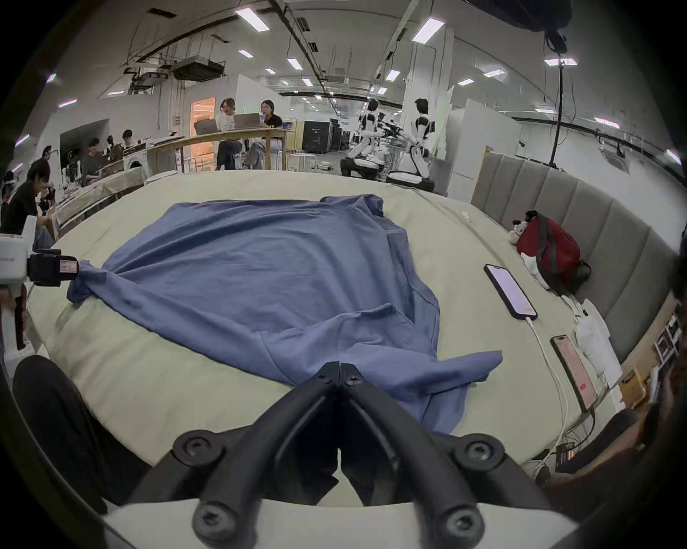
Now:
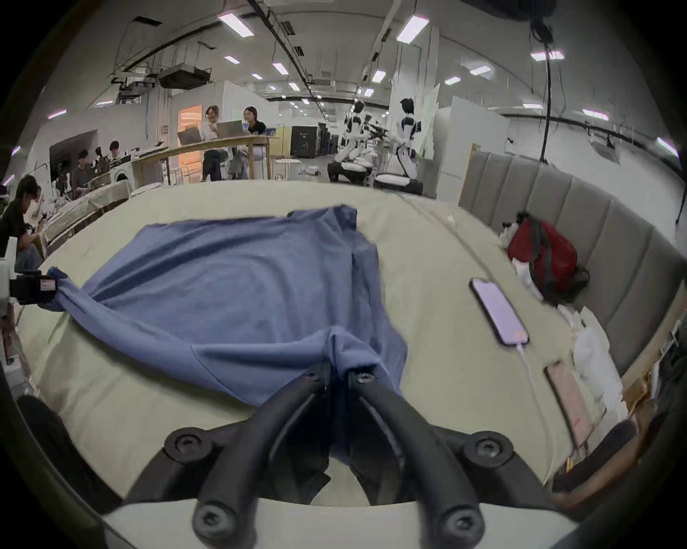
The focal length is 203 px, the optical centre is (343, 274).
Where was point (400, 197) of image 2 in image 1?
[417, 193]
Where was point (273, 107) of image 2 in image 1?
[285, 101]
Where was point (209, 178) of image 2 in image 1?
[224, 168]
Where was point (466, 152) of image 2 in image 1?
[478, 154]
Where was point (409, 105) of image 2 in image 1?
[424, 105]
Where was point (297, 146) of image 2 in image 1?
[309, 141]
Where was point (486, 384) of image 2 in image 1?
[505, 346]
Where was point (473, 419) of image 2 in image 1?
[498, 371]
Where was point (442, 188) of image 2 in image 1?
[453, 188]
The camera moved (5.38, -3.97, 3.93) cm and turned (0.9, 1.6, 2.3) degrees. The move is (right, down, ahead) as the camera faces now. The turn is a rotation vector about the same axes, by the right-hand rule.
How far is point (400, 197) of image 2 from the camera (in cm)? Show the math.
Same point in image 1: (417, 193)
Lens distortion: too large to triangulate
Estimated depth ≈ 89.1 cm
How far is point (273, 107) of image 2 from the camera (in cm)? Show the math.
Same point in image 1: (285, 101)
Lens distortion: too large to triangulate
Estimated depth ≈ 570.1 cm
